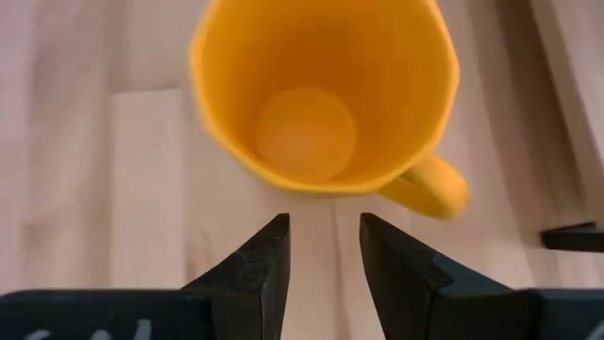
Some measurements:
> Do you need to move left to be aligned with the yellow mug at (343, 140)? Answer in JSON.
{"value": false}
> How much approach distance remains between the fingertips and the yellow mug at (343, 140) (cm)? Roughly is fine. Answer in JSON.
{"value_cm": 8}
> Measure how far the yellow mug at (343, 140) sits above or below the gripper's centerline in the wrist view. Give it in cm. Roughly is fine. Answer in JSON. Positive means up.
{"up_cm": 1}
